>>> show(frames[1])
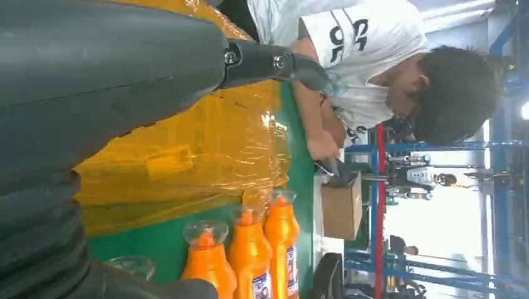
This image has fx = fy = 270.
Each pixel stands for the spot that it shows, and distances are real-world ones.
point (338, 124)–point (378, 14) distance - 0.439m.
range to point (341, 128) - 1.058m.
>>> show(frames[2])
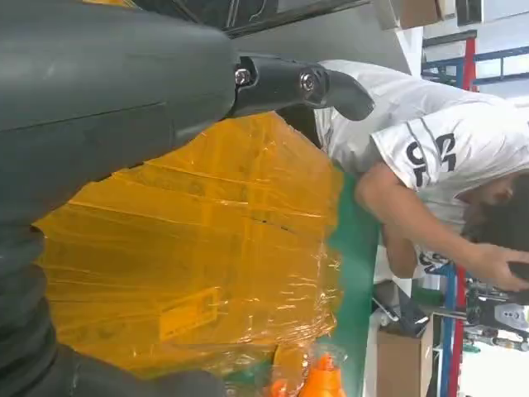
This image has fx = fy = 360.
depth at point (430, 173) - 0.641m.
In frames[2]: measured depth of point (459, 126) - 0.637m.
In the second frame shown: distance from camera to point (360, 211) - 0.805m.
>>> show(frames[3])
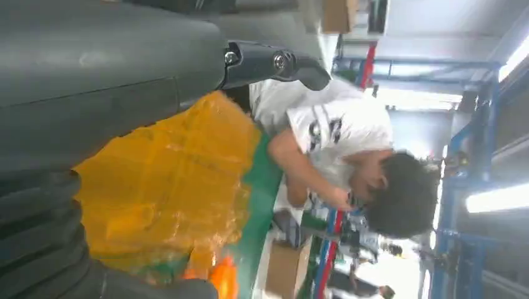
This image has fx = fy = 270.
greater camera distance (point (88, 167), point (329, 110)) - Point (329, 110).
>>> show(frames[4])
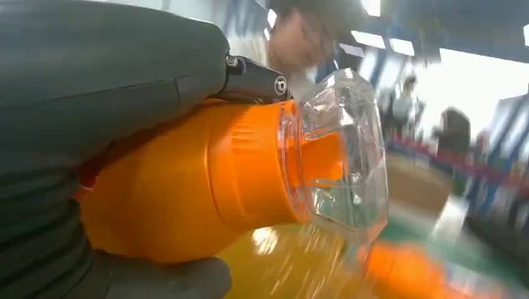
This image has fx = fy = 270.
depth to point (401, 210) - 0.819m.
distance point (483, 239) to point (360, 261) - 0.675m.
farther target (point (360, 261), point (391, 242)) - Point (391, 242).
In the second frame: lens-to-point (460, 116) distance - 0.643m.
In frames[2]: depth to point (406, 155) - 0.635m.
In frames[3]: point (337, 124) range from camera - 0.748m.
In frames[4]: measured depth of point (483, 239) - 0.798m.
